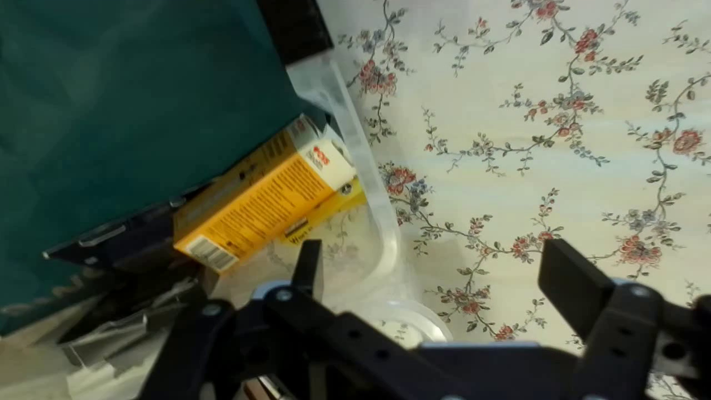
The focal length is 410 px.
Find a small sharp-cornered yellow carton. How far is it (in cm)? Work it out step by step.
Location: (297, 168)
Edges: (235, 165), (285, 230)
Apparent size = √((285 − 235)² + (230 − 165)²) = 82 px
Real size ≈ 6.2 cm
Depth = focal length × real size / apparent size = 410 × 6.2 / 82 = 31.0 cm
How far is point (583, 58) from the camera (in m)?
0.41
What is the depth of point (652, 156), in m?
0.41
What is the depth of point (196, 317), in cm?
10.2
